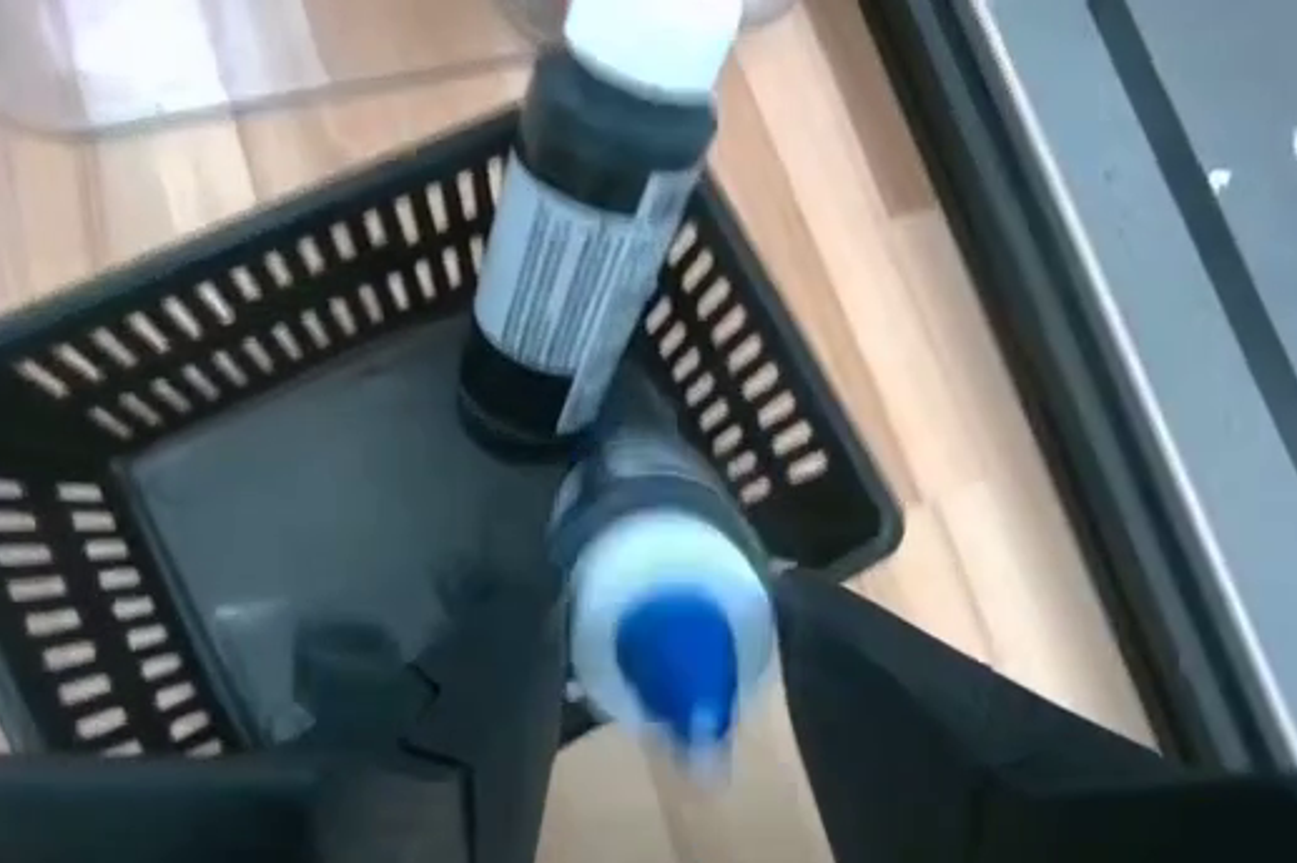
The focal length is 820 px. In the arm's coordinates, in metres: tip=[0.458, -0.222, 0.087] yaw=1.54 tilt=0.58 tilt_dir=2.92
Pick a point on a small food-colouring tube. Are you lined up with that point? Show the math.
Small food-colouring tube: pixel (663, 615)
Where the gripper would land: (689, 593)
Error right in the image ≈ -0.007 m
Error up in the image ≈ -0.002 m
Image right, in the arm's axes = (cos(yaw), sin(yaw)) = (cos(1.54), sin(1.54)) = (0.031, 1.000)
Image up, in the arm's axes = (-sin(yaw), cos(yaw)) = (-1.000, 0.031)
Move = error right × image right + error up × image up = -0.007 × (0.031, 1.000) + (-0.002) × (-1.000, 0.031) = (0.002, -0.007) m
Target = tip + move = (0.458, -0.222) + (0.002, -0.007) = (0.460, -0.229) m
Length of the move = √(0.002² + (-0.007)²) = 0.007 m
Lined up (within 0.02 m)? 0.007 < 0.02, so yes
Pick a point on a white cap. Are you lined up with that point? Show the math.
White cap: pixel (656, 41)
Where the gripper would land: (689, 593)
Error right in the image ≈ -0.005 m
Error up in the image ≈ 0.085 m
Image right, in the arm's axes = (cos(yaw), sin(yaw)) = (cos(1.54), sin(1.54)) = (0.031, 1.000)
Image up, in the arm's axes = (-sin(yaw), cos(yaw)) = (-1.000, 0.031)
Move = error right × image right + error up × image up = -0.005 × (0.031, 1.000) + 0.085 × (-1.000, 0.031) = (-0.085, -0.002) m
Target = tip + move = (0.458, -0.222) + (-0.085, -0.002) = (0.373, -0.224) m
Length of the move = √((-0.085)² + (-0.002)²) = 0.085 m
Lined up (within 0.02 m)? 0.085 ≥ 0.02, so no
